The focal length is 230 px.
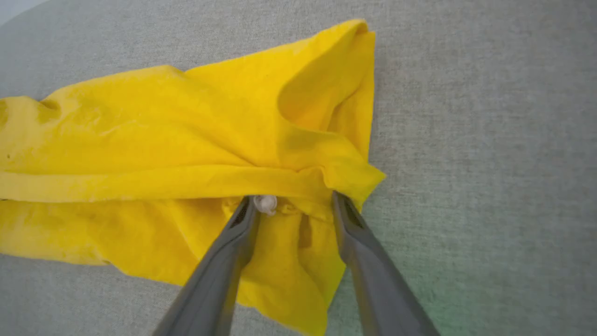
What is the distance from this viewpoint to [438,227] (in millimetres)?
96

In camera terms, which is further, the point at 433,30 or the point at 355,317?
the point at 433,30

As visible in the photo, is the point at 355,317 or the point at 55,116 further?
the point at 55,116

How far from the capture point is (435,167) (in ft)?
0.34

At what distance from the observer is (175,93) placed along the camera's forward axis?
0.434 ft

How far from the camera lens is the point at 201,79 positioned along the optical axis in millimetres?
140

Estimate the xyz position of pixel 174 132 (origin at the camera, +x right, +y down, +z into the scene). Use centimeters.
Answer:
(-6.5, -1.9, 12.1)

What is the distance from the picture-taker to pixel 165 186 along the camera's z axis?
4.24 inches

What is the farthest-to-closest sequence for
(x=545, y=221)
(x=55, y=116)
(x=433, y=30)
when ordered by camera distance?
1. (x=55, y=116)
2. (x=433, y=30)
3. (x=545, y=221)

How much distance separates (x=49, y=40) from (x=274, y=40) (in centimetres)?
29.7

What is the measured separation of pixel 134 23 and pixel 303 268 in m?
0.25

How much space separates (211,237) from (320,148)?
68 millimetres

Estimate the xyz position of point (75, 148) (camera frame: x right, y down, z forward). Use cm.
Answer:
(-13.7, -1.2, 13.8)

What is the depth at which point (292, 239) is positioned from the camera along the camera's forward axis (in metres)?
0.10

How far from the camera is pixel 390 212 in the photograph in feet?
0.34

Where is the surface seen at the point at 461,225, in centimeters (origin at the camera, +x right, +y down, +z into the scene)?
(6.8, 2.4, 9.4)

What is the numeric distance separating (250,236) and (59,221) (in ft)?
0.46

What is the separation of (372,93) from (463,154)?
0.160ft

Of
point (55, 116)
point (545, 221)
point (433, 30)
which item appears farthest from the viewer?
point (55, 116)

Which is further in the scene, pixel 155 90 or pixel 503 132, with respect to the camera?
pixel 155 90

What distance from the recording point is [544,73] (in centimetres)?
10.2

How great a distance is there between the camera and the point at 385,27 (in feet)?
0.43

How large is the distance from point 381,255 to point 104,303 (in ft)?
0.54
